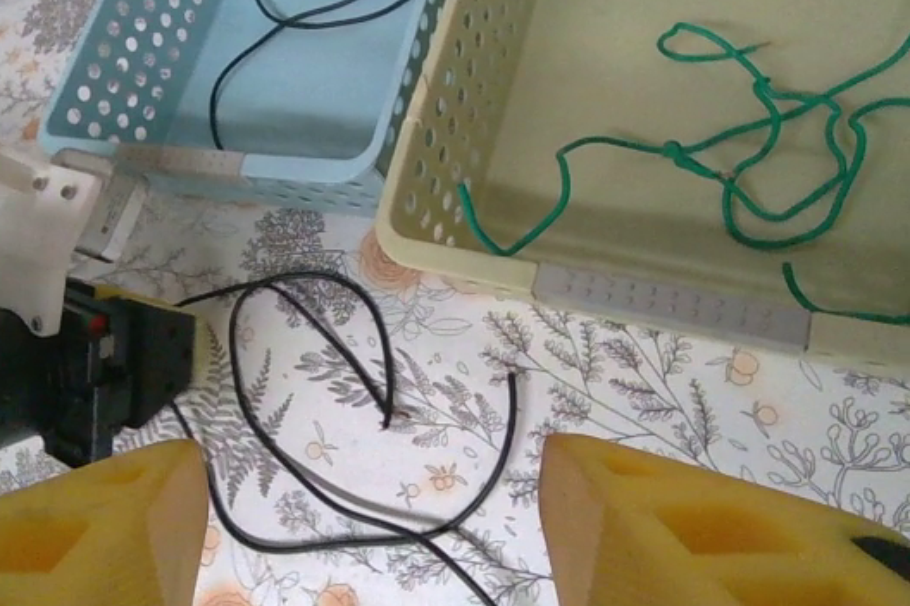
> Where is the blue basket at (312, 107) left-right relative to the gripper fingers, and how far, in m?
left by 0.030 meters
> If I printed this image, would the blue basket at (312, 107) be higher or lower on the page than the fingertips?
higher
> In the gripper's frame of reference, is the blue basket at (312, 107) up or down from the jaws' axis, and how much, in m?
down by 0.040 meters
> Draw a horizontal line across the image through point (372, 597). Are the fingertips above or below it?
above
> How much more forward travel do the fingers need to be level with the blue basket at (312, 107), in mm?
320 millimeters
